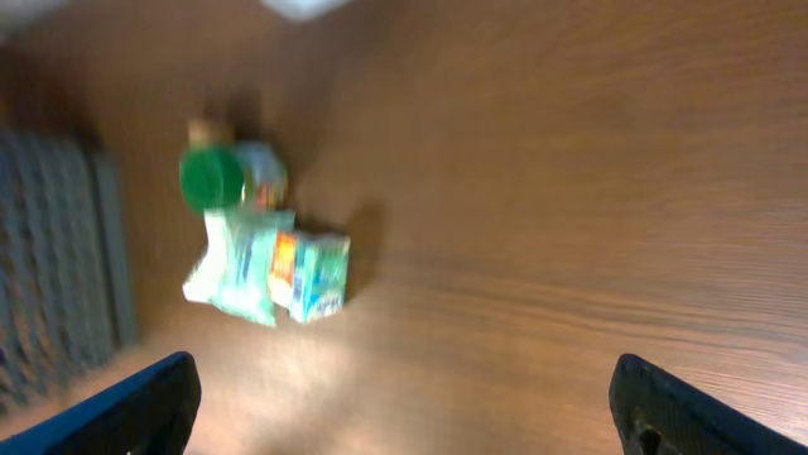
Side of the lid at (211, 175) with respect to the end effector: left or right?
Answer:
left
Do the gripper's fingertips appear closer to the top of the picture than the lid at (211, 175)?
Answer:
no
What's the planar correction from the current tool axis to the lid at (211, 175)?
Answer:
17 cm left, then 4 cm down
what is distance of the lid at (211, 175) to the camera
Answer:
about 37 cm
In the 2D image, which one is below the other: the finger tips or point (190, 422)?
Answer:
point (190, 422)
